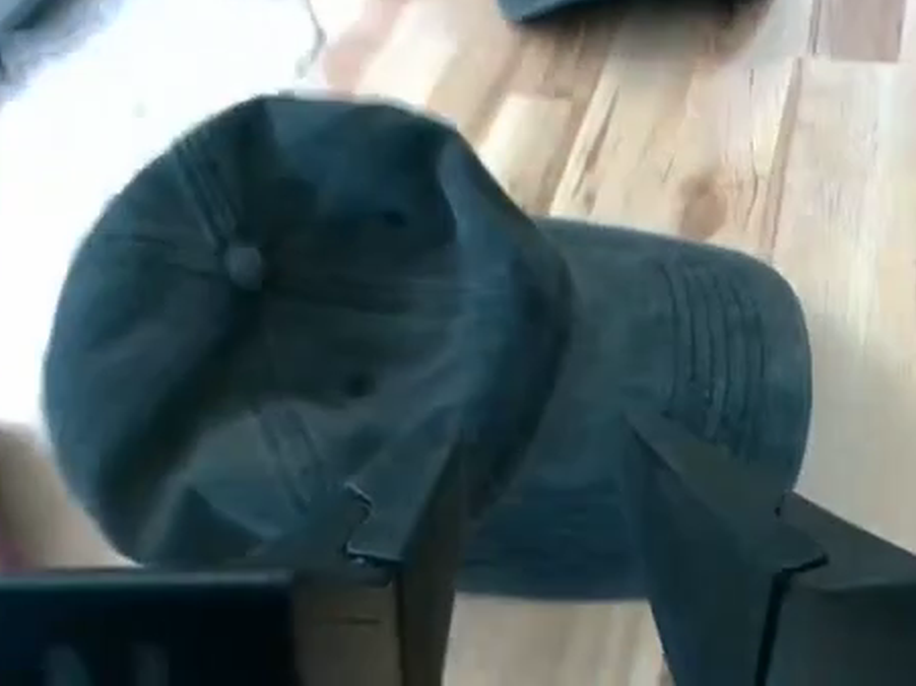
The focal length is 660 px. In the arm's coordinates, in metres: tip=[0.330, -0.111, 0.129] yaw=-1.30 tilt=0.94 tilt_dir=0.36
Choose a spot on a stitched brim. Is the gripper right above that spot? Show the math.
Stitched brim: at (730, 329)
Where the gripper would land: (569, 559)
Error right in the image ≈ 0.051 m
Error up in the image ≈ 0.063 m
Image right, in the arm's axes = (cos(yaw), sin(yaw)) = (cos(-1.30), sin(-1.30)) = (0.267, -0.964)
Image up, in the arm's axes = (-sin(yaw), cos(yaw)) = (0.964, 0.267)
Move = error right × image right + error up × image up = 0.051 × (0.267, -0.964) + 0.063 × (0.964, 0.267) = (0.074, -0.032) m
Target = tip + move = (0.330, -0.111) + (0.074, -0.032) = (0.404, -0.143) m
Length of the move = √(0.074² + (-0.032)²) = 0.081 m
Lined up (within 0.02 m)? 0.081 ≥ 0.02, so no
